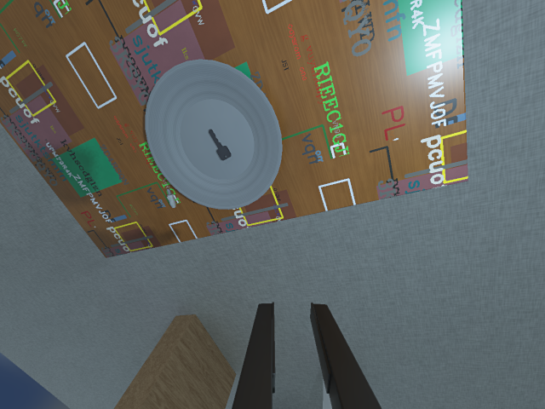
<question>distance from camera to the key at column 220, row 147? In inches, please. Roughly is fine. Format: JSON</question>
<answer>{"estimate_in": 13}</answer>
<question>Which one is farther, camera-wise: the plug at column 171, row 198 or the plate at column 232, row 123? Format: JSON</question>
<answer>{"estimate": "plug"}</answer>
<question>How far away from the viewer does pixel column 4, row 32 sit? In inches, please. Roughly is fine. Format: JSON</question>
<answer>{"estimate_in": 13}</answer>
